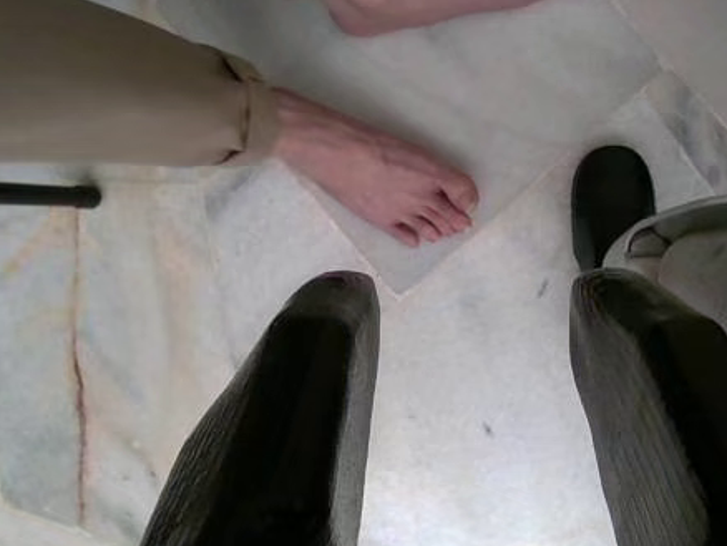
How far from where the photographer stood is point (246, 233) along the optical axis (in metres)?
0.699

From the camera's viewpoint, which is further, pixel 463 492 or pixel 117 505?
pixel 117 505

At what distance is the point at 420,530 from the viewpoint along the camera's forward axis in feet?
2.276

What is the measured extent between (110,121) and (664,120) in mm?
455

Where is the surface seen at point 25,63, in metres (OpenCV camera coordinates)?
(-0.169, -0.105, 0.347)

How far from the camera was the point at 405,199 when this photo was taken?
0.612 m

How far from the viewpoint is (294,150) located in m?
0.578

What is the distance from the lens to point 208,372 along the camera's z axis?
2.419ft

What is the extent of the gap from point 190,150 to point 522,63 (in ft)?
1.021

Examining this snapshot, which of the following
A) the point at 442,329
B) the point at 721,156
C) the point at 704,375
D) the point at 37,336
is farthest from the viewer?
the point at 37,336

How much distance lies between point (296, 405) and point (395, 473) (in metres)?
0.657

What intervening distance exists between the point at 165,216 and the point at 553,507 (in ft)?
1.625

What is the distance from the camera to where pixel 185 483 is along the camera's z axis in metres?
0.065

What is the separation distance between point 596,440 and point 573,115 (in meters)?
0.550

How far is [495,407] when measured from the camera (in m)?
0.652

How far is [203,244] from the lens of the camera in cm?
71.6

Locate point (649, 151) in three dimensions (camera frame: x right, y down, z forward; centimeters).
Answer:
(26.0, -11.0, 58.1)

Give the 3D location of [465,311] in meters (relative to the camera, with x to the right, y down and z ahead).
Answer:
(0.100, 0.037, 0.646)

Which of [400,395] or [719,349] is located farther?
[400,395]

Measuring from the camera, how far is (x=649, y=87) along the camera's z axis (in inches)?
22.54

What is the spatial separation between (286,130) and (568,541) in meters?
0.476

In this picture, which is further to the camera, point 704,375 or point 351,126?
point 351,126

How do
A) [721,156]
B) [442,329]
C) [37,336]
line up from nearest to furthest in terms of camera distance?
[721,156]
[442,329]
[37,336]
